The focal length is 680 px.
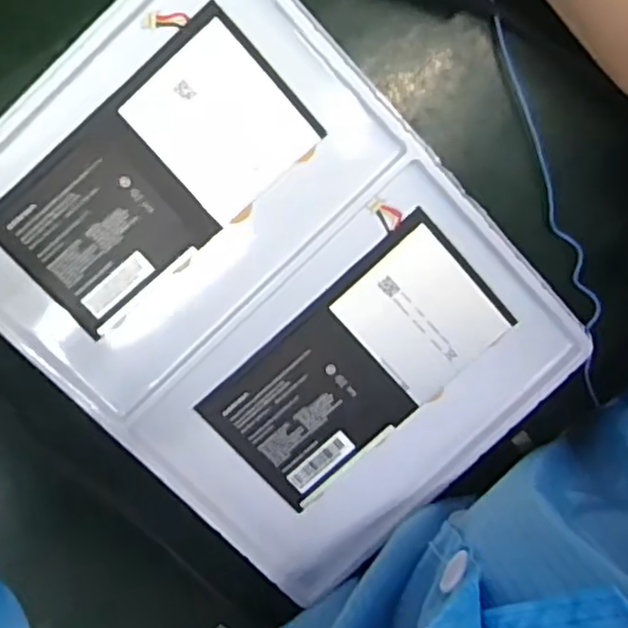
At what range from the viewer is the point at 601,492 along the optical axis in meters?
0.358

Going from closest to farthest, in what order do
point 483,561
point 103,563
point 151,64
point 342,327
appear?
point 483,561
point 151,64
point 342,327
point 103,563

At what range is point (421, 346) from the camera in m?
0.396

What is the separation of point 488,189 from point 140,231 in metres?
0.197

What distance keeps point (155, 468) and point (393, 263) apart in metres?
0.181

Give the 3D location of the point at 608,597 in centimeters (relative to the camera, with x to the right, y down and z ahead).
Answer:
(9.5, 9.1, 21.9)

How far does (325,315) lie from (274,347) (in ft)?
0.115

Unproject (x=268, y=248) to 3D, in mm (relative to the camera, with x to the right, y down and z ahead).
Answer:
(-26, -38, 386)

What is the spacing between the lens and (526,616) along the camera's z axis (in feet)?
0.794

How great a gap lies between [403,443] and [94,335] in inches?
7.52

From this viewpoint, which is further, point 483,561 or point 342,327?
point 342,327

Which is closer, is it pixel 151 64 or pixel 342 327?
pixel 151 64

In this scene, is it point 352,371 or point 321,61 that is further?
point 352,371

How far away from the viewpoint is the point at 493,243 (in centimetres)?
38.1

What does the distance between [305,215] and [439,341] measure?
107mm

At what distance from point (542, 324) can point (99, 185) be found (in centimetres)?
26.4

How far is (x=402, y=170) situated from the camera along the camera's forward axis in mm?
372

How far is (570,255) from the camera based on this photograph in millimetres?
388

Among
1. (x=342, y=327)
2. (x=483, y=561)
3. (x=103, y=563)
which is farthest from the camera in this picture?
(x=103, y=563)

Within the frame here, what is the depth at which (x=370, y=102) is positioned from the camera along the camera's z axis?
1.194ft

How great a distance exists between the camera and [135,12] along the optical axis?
0.352 m

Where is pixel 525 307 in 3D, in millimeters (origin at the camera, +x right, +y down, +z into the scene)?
(124, -4, 393)

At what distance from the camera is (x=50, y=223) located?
1.223 ft
